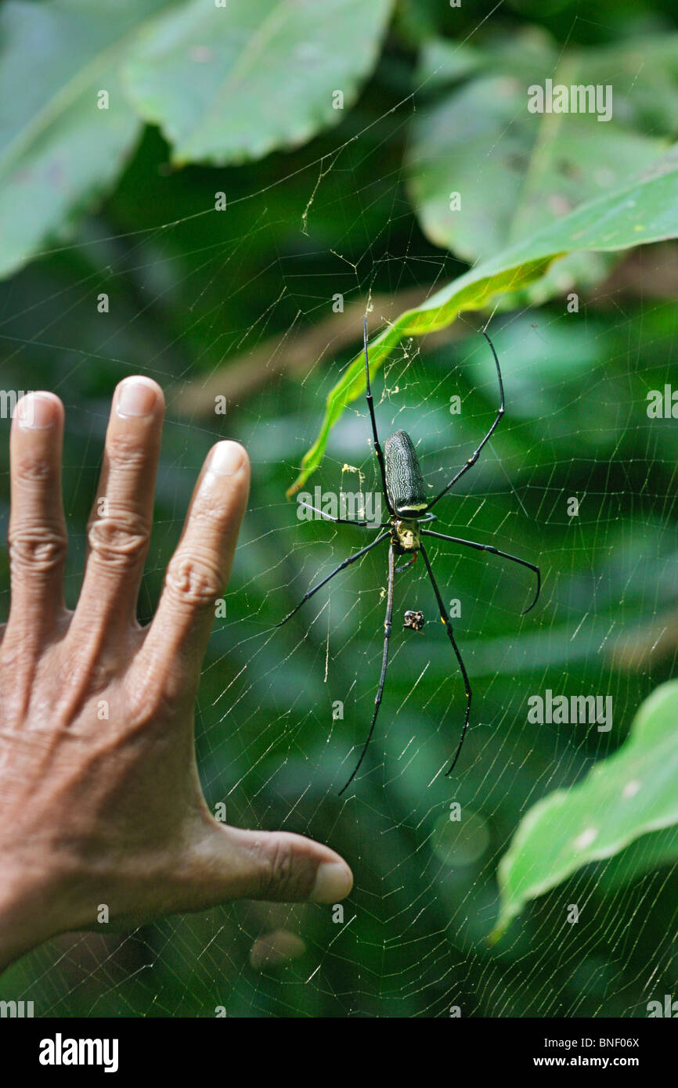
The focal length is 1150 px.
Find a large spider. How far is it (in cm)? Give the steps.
Location: (410, 536)
Edges: (342, 791), (365, 321)
Apparent size = √((365 − 342)² + (791 − 321)²) = 471 px
Real size ≈ 16.5 cm
Distance = focal length × real size ÷ apparent size = 1150 × 16.5 ÷ 471 = 40.3 cm
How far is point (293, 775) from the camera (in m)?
0.503
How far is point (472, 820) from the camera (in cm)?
53.1
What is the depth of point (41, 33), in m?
0.444
